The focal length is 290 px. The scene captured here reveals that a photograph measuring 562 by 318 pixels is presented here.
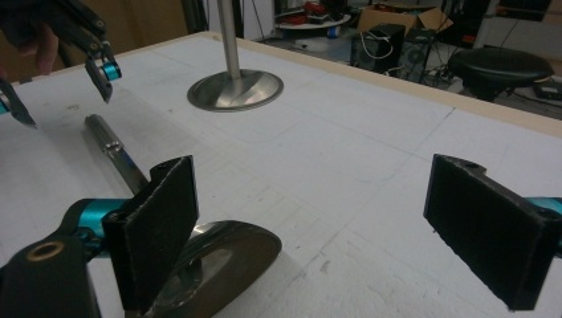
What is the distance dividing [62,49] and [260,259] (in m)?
2.065

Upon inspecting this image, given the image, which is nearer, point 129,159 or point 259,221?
point 259,221

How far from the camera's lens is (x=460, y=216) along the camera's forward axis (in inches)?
3.33

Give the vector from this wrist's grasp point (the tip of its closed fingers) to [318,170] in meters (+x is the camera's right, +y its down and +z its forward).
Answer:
(0.029, 0.005, 0.174)

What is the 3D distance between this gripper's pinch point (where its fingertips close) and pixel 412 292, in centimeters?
13.4

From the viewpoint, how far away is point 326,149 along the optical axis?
0.314m

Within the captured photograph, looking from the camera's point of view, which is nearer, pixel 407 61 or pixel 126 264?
pixel 126 264

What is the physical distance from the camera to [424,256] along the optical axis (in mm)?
206

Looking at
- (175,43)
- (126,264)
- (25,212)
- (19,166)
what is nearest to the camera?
(126,264)

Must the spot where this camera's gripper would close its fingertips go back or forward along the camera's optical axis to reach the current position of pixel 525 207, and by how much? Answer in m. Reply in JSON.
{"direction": "back", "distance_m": 0.048}

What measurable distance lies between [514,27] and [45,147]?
2113mm

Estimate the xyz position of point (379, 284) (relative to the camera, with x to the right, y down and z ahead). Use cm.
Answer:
(6.6, 8.4, 19.1)

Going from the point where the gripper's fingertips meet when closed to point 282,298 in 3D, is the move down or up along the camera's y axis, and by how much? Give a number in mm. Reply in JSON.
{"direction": "down", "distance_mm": 85}

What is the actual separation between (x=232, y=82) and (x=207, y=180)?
20.4 centimetres

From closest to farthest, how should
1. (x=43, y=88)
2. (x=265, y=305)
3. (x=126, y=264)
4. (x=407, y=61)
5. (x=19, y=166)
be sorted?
(x=126, y=264)
(x=265, y=305)
(x=19, y=166)
(x=43, y=88)
(x=407, y=61)

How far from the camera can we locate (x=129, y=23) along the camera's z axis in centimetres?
176.8

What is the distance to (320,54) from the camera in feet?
8.435

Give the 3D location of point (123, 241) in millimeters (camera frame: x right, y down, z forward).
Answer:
(-33, 18, 61)

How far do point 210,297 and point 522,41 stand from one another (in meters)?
2.103

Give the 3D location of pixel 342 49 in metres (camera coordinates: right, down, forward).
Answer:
(0.572, -1.011, 2.672)

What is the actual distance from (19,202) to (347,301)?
0.307 metres

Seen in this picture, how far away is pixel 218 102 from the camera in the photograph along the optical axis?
1.330 feet

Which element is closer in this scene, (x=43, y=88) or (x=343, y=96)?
(x=343, y=96)

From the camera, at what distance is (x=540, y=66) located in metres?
0.964

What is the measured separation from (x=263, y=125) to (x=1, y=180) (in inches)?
11.07

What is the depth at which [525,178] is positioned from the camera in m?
0.264

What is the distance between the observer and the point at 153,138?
0.347 m
